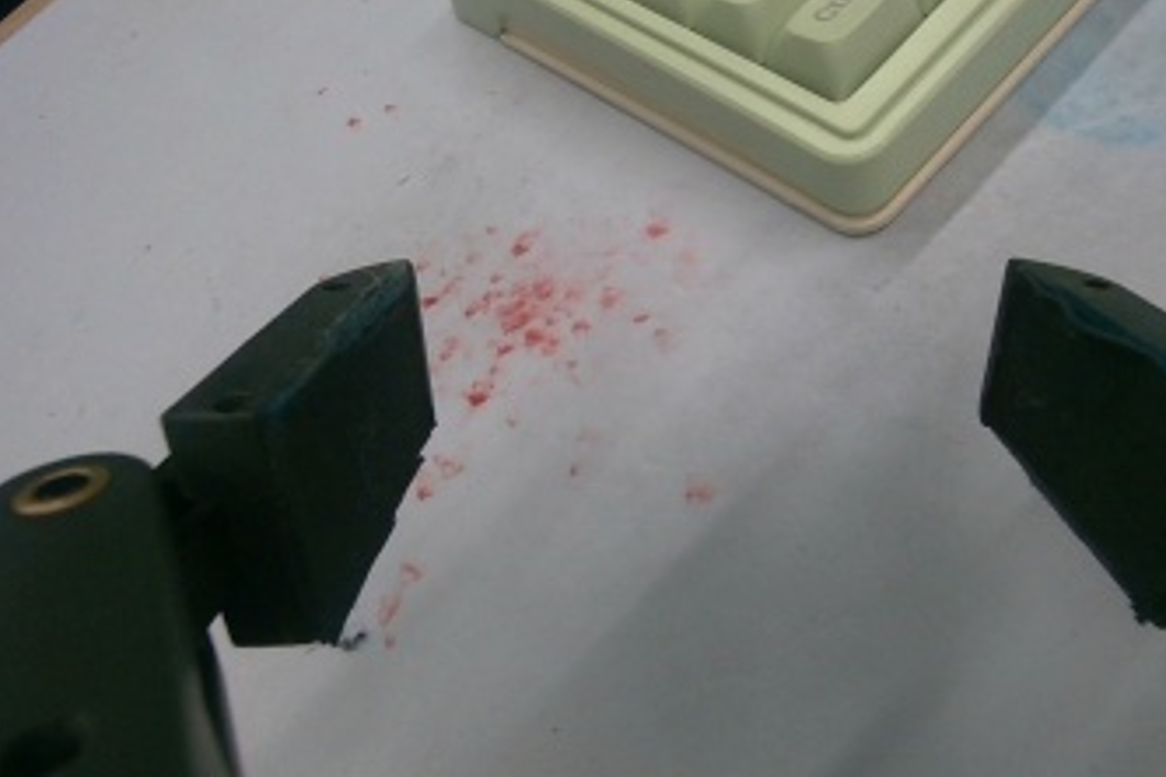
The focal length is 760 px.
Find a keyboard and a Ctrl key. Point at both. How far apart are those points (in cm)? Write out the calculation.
Keyboard: pixel (821, 54), depth ~ 12.8 cm
Ctrl key: pixel (852, 22), depth ~ 12.6 cm
Gap across the image ~ 0.7 cm
Depth gap = 12.8 - 12.6 = 0.2 cm
Distance = sqrt(gap across the image**2 + depth gap**2) = sqrt(0.7**2 + 0.2**2) = 0.7 cm
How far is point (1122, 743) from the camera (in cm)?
9.5
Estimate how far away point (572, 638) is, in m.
0.125
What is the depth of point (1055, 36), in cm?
14.3
